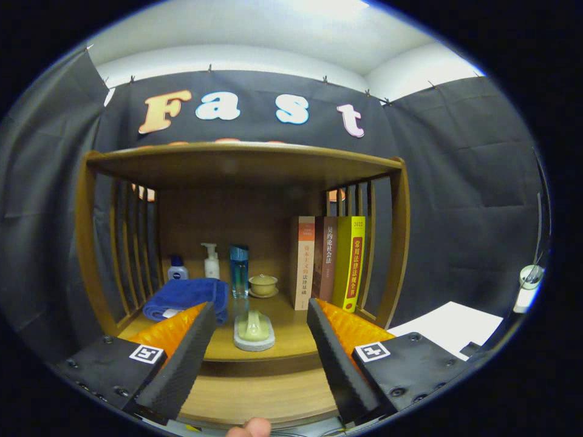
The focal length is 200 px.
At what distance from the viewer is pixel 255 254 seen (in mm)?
631

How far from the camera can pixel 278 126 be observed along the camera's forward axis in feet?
3.402

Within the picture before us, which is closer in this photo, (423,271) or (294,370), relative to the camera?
(294,370)

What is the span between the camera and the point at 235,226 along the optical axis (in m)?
0.617

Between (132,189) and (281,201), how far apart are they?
0.462 m

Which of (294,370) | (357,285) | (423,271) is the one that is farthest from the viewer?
(423,271)

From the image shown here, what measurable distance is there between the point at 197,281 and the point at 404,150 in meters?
1.569

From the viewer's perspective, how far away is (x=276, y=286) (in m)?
0.643

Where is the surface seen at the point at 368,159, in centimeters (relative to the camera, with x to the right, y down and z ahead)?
(14.8, -12.5, 33.9)

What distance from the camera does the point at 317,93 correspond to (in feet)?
3.765

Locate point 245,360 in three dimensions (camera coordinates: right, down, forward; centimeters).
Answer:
(-6.8, 28.8, 25.8)

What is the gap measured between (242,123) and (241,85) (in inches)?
16.19

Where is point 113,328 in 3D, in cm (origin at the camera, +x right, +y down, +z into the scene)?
(-33.1, 24.6, 20.3)

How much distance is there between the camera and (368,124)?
119.6 centimetres

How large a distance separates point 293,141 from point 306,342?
1.064 m

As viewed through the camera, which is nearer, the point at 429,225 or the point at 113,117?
the point at 113,117

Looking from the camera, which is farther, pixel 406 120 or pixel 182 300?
pixel 406 120

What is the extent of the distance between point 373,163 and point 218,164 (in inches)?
11.62

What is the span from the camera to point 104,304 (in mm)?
198

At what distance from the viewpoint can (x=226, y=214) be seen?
0.610m

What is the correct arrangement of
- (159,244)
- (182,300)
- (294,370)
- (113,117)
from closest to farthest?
(294,370) < (182,300) < (159,244) < (113,117)

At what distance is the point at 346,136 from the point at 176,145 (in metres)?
1.137

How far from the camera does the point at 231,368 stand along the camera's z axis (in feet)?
0.819
